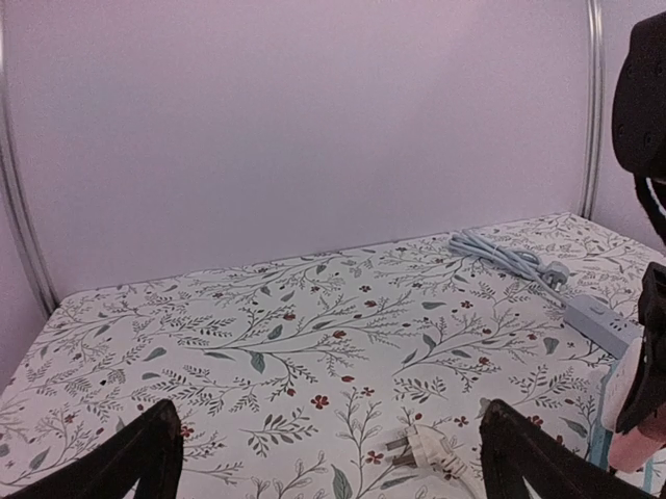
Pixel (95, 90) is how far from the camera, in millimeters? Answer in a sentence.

In camera coordinates, pixel (95, 90) has a depth of 424 millimeters.

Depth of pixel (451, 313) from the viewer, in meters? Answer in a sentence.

The camera is separated from pixel (451, 313) by 0.422 meters.

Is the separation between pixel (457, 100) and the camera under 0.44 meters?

No

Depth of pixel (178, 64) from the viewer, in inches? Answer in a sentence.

Pixel (178, 64) lies at roughly 17.6 inches from the camera.

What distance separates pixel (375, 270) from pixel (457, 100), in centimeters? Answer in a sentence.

Measured point to point, pixel (375, 270) and pixel (457, 100) are 33.9 centimeters apart.

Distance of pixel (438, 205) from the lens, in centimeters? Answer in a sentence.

Measured from the camera, pixel (438, 205) is 64.2 centimeters away.

